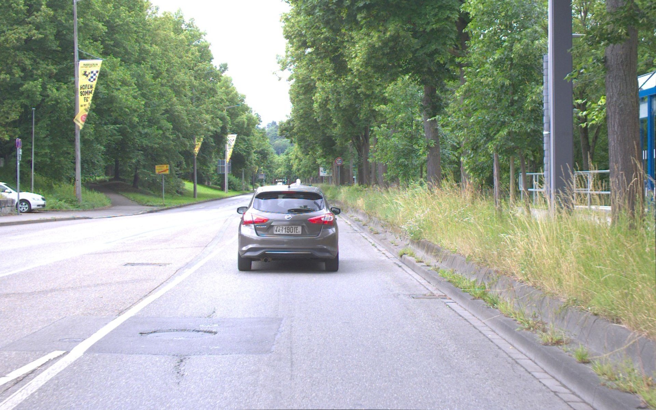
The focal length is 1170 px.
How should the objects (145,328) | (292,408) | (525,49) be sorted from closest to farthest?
(292,408), (145,328), (525,49)

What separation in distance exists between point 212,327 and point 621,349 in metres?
4.78

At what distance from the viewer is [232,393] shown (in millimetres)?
8593

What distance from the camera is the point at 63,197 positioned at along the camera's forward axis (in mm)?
60398

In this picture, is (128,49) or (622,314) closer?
(622,314)

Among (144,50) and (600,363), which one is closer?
(600,363)

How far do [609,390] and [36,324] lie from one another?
22.4ft

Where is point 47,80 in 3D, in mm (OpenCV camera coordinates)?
(-14551, -6275, 61208)

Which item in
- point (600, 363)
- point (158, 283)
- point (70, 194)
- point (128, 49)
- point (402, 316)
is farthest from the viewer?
point (128, 49)

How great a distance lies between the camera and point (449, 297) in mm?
16080

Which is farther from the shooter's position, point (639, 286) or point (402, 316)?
point (402, 316)

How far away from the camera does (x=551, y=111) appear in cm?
2504

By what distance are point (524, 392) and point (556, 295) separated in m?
3.63

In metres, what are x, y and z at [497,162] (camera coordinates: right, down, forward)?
(3.95, -0.87, 26.91)

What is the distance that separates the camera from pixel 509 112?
998 inches

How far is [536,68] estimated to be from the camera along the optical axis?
25.3 meters

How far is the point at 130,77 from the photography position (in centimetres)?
6464

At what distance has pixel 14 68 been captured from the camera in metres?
60.4

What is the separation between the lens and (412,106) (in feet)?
159

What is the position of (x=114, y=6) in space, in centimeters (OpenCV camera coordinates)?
(-1202, -1101, 6671)

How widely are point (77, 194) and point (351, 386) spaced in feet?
177

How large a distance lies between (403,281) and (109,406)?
1122cm

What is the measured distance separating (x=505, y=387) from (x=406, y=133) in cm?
4753
